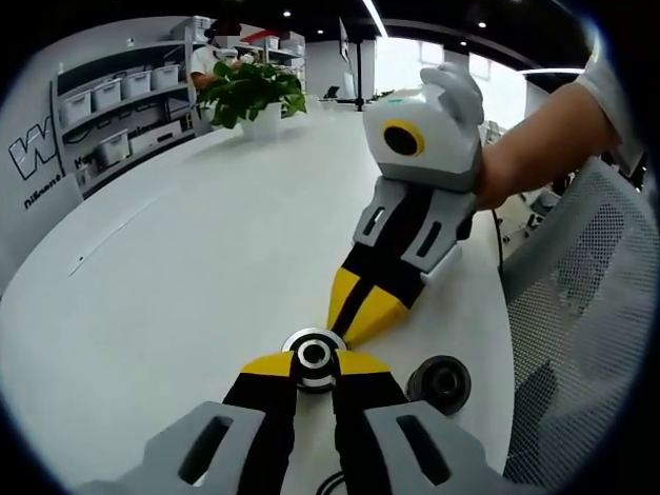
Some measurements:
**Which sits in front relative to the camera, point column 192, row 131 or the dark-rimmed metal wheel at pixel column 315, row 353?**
The dark-rimmed metal wheel at pixel column 315, row 353.

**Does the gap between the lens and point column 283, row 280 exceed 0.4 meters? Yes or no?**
No.

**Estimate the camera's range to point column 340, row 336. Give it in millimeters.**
Approx. 148 millimeters.

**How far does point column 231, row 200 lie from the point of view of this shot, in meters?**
Approx. 0.317 meters.

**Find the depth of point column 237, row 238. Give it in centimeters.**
Approx. 24.2 centimeters.

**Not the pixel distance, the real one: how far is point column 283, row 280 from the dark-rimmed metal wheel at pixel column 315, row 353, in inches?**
Approx. 3.2 inches.

